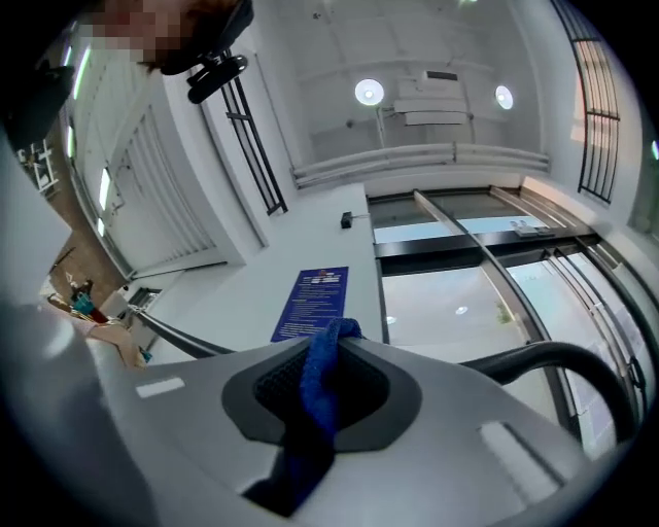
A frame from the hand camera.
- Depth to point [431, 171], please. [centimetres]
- Approximately 230.4 centimetres.
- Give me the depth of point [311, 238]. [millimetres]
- Around 1265 millimetres.
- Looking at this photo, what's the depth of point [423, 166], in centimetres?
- Point [423, 166] sits about 239.0 centimetres away.
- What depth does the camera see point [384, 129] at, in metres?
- 2.479 metres from the camera.
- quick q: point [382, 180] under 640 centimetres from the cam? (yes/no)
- Yes
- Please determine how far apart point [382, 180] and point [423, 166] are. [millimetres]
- Roughly 886 millimetres.
